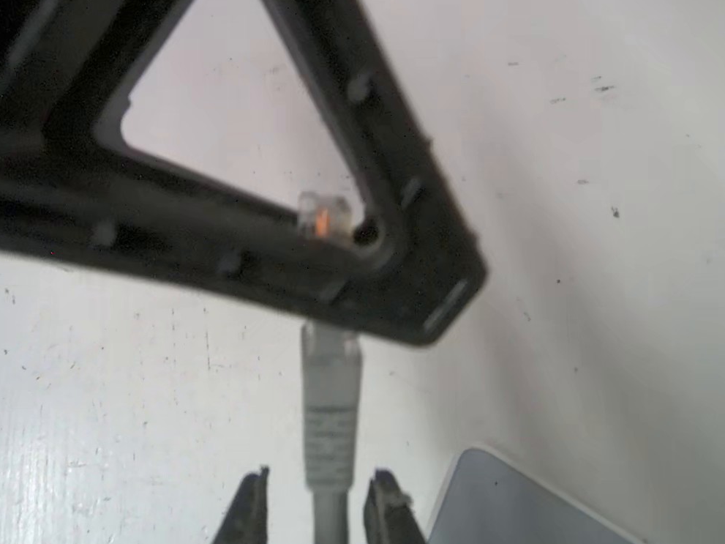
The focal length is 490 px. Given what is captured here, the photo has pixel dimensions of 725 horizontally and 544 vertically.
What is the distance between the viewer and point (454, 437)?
0.229 m

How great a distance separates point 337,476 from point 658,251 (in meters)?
0.260

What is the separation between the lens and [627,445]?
0.779 ft

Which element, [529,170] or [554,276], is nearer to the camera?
[554,276]

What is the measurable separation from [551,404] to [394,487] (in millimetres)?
170

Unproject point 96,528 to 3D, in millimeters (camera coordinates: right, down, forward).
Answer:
(-106, 94, 197)

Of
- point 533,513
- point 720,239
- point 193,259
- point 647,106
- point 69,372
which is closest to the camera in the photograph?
point 193,259

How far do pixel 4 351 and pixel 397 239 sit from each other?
0.770 feet

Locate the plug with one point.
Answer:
[321, 222]

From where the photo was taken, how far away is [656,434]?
0.789 ft

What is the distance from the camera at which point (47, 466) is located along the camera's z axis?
20.4 centimetres

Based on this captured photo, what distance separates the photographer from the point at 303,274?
66mm

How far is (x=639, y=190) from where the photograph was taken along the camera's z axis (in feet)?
0.996

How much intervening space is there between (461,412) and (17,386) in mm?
200

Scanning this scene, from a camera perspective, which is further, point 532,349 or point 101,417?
point 532,349

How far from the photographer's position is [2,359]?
219 millimetres

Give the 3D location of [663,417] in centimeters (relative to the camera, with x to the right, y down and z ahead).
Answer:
(13.4, 5.9, 24.5)

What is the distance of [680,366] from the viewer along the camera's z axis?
0.843 ft
